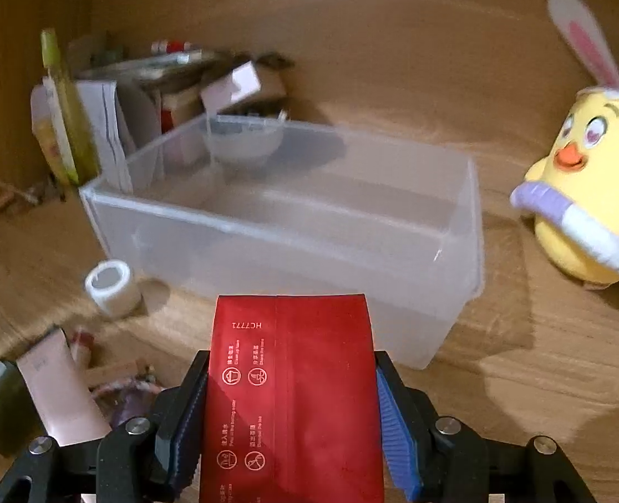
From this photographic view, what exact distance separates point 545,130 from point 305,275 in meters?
0.326

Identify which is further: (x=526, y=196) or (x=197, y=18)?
(x=197, y=18)

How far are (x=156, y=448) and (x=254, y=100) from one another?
1.184 ft

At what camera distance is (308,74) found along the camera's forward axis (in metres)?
0.368

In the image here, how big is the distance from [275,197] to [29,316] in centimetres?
25.7

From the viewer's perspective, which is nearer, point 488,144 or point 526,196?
point 526,196

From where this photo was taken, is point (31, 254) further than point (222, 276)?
Yes

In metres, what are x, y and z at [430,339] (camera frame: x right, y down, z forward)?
(0.065, 0.045, 0.170)

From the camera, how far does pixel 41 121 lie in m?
0.315

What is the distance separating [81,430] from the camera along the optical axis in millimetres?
111

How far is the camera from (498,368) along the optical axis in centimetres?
18.7

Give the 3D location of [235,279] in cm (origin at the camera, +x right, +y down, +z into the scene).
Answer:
(-4.5, 1.7, 20.3)

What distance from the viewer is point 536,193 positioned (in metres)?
0.227

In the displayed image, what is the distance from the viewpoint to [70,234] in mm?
297

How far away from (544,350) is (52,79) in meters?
0.528

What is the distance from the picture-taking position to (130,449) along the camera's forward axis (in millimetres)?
60

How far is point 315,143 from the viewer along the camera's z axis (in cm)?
29.4

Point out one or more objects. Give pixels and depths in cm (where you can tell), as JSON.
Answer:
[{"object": "bin", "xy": [457, 217]}, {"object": "red pouch", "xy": [295, 406], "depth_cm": 9.3}]
